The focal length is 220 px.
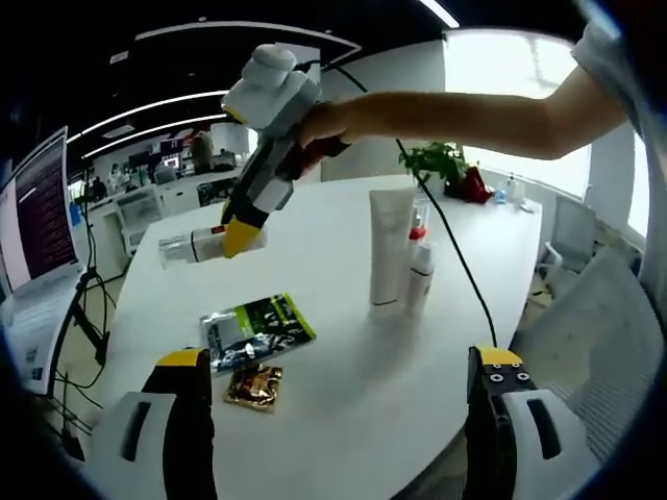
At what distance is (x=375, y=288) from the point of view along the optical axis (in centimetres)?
29.3

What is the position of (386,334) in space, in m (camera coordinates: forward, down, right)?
(0.288, 0.118, 0.067)

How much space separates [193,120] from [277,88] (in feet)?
19.765

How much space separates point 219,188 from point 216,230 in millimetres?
3293

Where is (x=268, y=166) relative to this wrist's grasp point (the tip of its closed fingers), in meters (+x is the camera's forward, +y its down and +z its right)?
(0.050, -0.123, -0.058)

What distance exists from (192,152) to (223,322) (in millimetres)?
3950

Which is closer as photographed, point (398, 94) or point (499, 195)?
point (398, 94)

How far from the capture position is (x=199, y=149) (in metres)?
2.953

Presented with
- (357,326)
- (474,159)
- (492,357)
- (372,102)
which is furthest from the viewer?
(474,159)

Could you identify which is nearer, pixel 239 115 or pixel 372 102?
pixel 239 115

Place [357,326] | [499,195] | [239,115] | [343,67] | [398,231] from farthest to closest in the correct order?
[343,67], [499,195], [357,326], [398,231], [239,115]

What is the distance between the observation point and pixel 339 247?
1.749ft

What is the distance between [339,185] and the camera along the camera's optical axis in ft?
4.001

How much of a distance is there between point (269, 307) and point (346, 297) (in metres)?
0.129

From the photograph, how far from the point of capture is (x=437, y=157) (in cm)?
93.3

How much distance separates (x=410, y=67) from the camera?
198.9cm

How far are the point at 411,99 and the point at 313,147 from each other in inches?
4.29

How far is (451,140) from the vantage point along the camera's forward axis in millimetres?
177

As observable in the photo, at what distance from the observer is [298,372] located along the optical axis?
23.5cm

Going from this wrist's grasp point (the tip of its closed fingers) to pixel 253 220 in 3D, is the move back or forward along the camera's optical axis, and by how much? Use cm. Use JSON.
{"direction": "forward", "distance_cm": 6.5}

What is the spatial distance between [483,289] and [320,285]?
0.320 metres

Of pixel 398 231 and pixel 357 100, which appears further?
pixel 398 231

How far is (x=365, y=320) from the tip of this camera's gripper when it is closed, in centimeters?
20.4

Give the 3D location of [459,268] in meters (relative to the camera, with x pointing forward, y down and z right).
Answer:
(0.437, 0.040, 0.267)

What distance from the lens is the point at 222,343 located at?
261 millimetres

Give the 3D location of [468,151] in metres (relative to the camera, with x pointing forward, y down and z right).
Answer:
(1.987, -1.108, 1.460)

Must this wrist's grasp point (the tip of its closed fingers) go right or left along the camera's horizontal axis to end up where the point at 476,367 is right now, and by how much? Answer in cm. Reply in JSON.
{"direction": "right", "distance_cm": 6.9}
